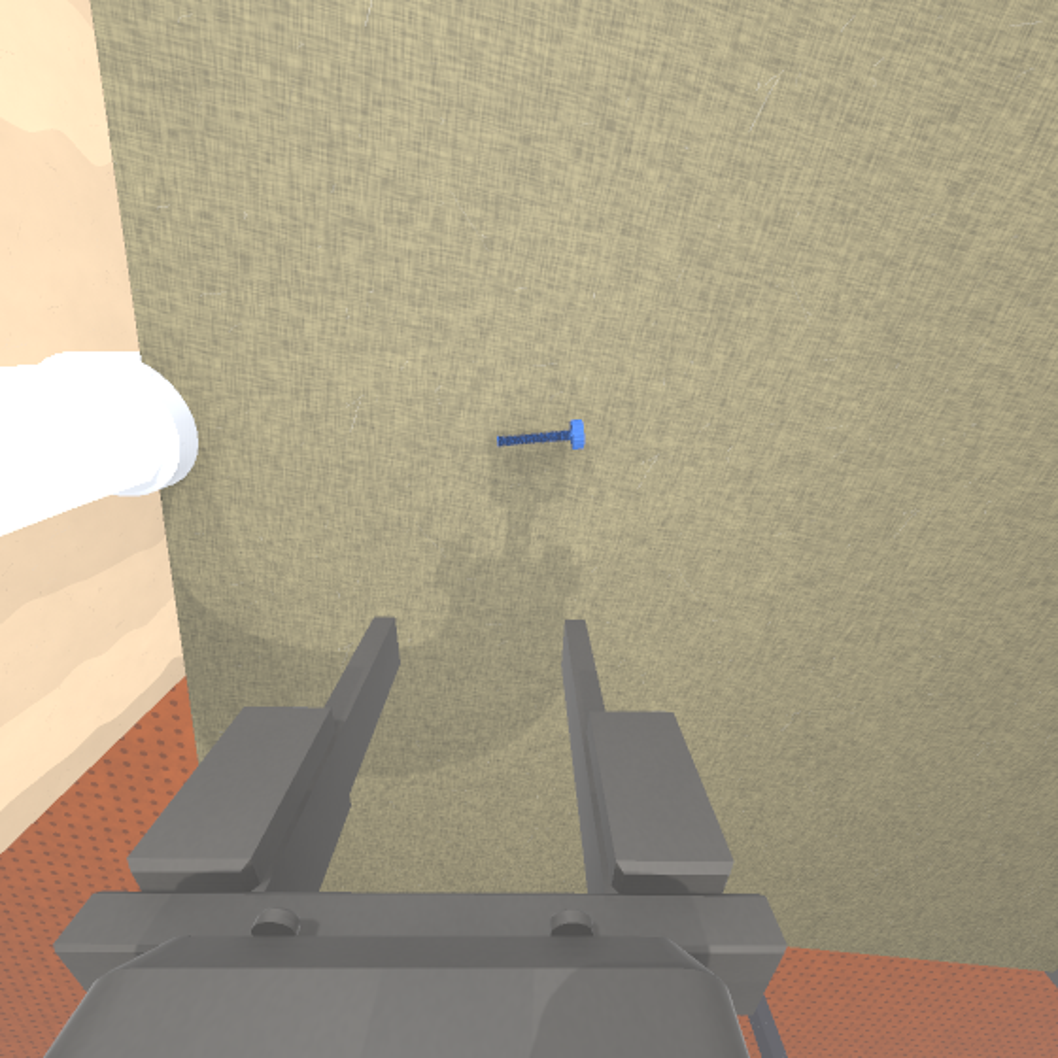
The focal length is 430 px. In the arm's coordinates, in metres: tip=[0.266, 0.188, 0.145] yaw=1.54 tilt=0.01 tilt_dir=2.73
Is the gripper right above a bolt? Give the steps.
Bolt: pixel (548, 437)
Going straight down, the gripper lands at: (506, 462)
Gap right in the picture: about 0.028 m
Gap up in the picture: about 0.021 m
Picture right, in the arm's axes = (cos(yaw), sin(yaw)) = (cos(1.54), sin(1.54)) = (0.031, 1.000)
Picture up, in the arm's axes = (-sin(yaw), cos(yaw)) = (-1.000, 0.031)
Move = gap right * picture right + gap up * picture up = 0.028 * (0.031, 1.000) + 0.021 * (-1.000, 0.031) = (-0.020, 0.029) m
Target = tip + move = (0.266, 0.188) + (-0.020, 0.029) = (0.246, 0.217) m
Distance to move = sqrt((-0.020)^2 + 0.029^2) = 0.035 m
Lined up (within 0.02 m)? 0.035 >= 0.02, so no
